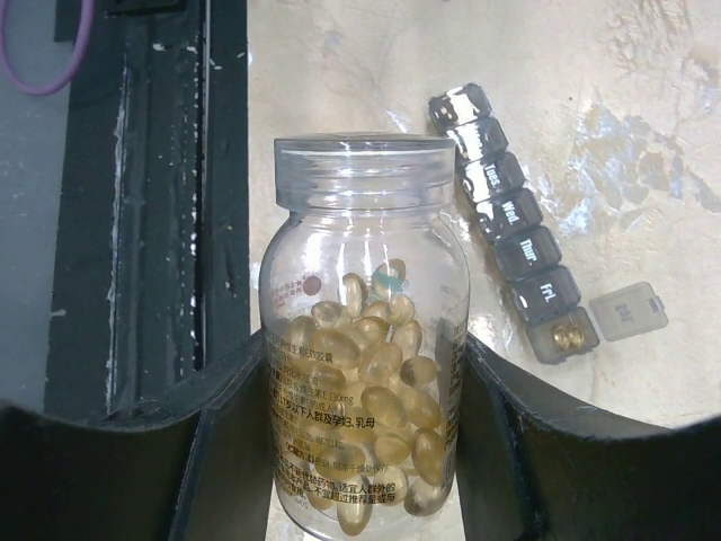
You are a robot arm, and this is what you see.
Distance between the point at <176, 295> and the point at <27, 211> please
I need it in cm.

It's about 14.6 cm.

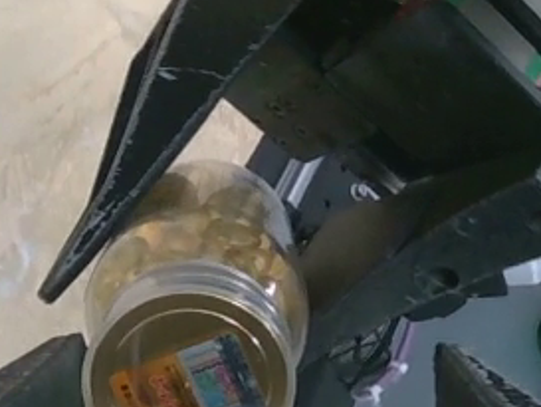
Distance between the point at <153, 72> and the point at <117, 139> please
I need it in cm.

It's about 4.9 cm.

